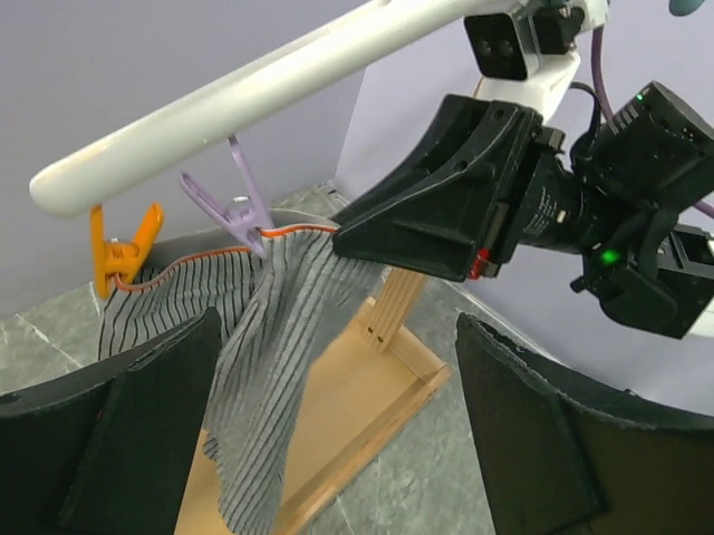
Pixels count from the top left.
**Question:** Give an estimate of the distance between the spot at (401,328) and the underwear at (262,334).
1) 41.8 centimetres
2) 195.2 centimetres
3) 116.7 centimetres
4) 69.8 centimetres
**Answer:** 1

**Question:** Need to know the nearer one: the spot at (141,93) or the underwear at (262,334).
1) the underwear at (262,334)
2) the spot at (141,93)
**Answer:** 1

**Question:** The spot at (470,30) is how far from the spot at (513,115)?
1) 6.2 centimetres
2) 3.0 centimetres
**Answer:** 1

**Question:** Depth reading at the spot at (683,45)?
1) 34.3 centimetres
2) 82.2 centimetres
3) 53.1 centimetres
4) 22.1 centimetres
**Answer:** 3

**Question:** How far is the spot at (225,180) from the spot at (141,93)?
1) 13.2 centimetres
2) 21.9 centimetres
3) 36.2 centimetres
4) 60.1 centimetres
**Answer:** 2

